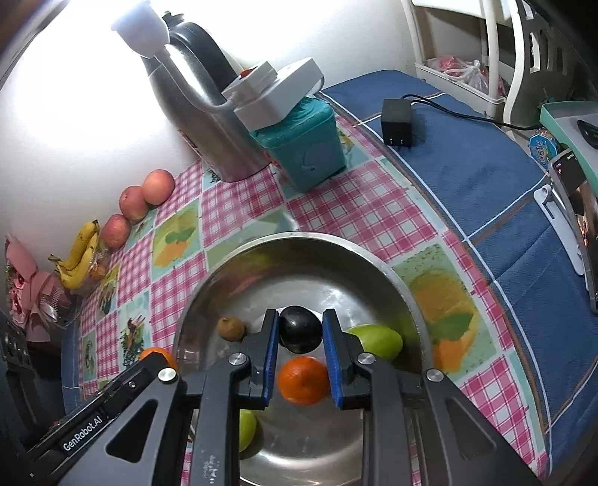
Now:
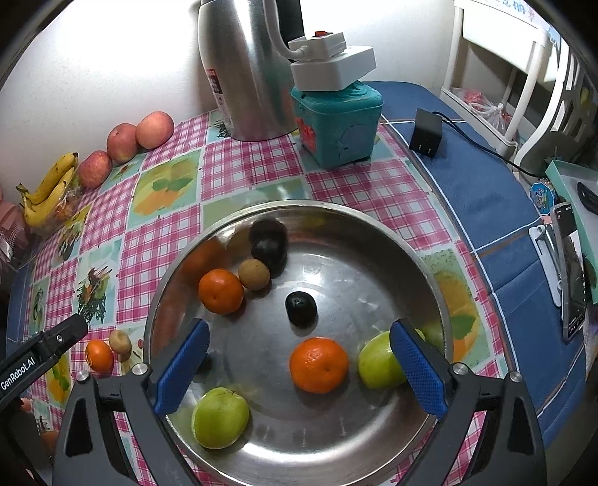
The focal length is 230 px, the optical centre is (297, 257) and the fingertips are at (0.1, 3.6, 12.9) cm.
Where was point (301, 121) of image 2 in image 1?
[267, 155]
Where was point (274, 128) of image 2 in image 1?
[256, 162]
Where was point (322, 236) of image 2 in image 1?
[302, 262]
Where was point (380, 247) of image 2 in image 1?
[351, 263]
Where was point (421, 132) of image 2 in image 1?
[389, 125]
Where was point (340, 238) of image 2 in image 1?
[317, 261]
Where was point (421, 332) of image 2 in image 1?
[401, 339]
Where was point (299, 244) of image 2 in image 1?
[285, 273]
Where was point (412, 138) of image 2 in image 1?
[383, 134]
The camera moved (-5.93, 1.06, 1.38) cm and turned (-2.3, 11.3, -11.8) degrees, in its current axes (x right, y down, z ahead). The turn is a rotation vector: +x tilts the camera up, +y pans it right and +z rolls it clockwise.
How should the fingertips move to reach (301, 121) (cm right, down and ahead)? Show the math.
Match in image 1: (267, 155)
Lens distortion: noticeable, but triangulation still works here
Corrected for the turn = (267, 155) rotated by (2.3, -11.3, 11.8) degrees = (243, 131)
Parallax in x = 243 − 301 = -58 px
Pixels from centre = 243 − 297 = -54 px
Depth = (focal length × move right − pixels from centre × move ahead) / parallax = (230 × (-5.93) − (-54) × 1.38) / (-58) = (-1363.9 − (-74.52)) / (-58) = -1289.38 / (-58) = 22.2 cm
Right of the camera ≈ 0.4 cm
Down from the camera ≈ -15.0 cm
From the fingertips = (right, down, depth) − fingertips = (0.4, -15.0, 22.2) − (0.1, 3.6, 12.9) = (0.3, -18.6, 9.3) cm
Between the fingers? no
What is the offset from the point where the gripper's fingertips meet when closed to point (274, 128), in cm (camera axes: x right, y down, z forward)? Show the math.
Match in image 1: (256, 162)
Lens distortion: noticeable, but triangulation still works here
Corrected for the turn = (256, 162) rotated by (2.3, -11.3, 11.8) degrees = (229, 134)
Parallax in x = 229 − 274 = -45 px
Pixels from centre = 229 − 297 = -68 px
Depth = (focal length × move right − pixels from centre × move ahead) / parallax = (230 × (-5.93) − (-68) × 1.38) / (-45) = (-1363.9 − (-93.84)) / (-45) = -1270.06 / (-45) = 28.2 cm
Right of the camera ≈ -3.2 cm
Down from the camera ≈ -17.8 cm
From the fingertips = (right, down, depth) − fingertips = (-3.2, -17.8, 28.2) − (0.1, 3.6, 12.9) = (-3.3, -21.4, 15.3) cm
Between the fingers? no
